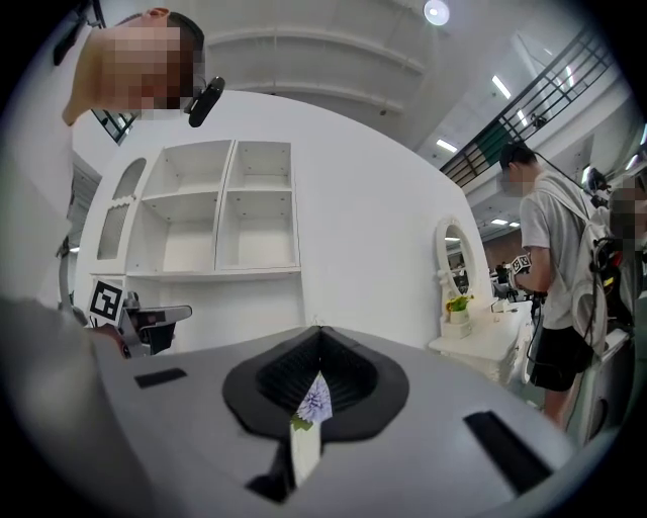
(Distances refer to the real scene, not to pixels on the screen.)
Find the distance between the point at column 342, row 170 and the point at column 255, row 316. distance from the point at column 342, row 170 to the point at column 255, row 316 is roughly 41.1 inches
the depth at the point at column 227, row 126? In this image, the depth of the point at column 227, row 126 is roughly 33.4 inches.
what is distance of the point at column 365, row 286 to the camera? The camera's distance to the point at column 365, row 286 comes out to 31.9 inches.
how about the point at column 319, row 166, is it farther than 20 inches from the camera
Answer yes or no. Yes
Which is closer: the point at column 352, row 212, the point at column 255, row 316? In this photo, of the point at column 352, row 212 and the point at column 255, row 316, the one closer to the camera is the point at column 255, row 316.
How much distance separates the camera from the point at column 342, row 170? The depth at the point at column 342, row 170 is 39.0 inches.
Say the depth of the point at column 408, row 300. Along the camera's viewing axis, the point at column 408, row 300 is 33.8 inches out.
